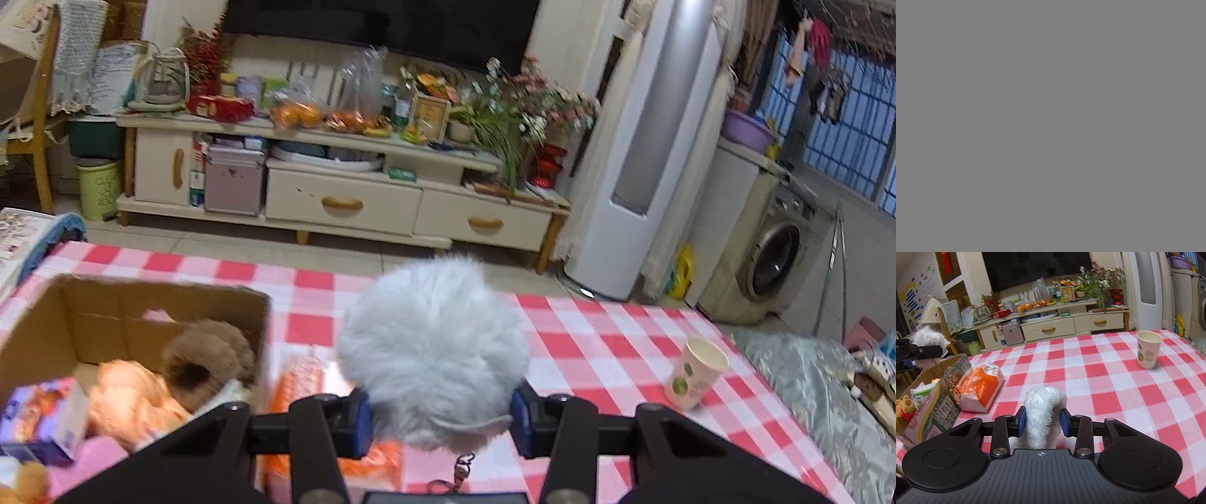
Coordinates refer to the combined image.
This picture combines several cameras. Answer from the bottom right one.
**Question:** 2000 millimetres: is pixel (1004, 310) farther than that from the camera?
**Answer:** No.

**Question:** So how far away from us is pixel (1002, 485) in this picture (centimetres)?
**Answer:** 4.0 centimetres.

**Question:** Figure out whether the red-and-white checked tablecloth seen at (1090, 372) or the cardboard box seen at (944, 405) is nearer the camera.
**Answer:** The cardboard box.

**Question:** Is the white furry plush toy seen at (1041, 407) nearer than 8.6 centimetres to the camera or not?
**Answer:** No.

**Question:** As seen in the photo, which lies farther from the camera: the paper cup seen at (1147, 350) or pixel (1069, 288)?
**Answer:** Pixel (1069, 288).

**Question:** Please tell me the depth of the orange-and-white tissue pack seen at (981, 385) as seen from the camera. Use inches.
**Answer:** 11.6 inches.

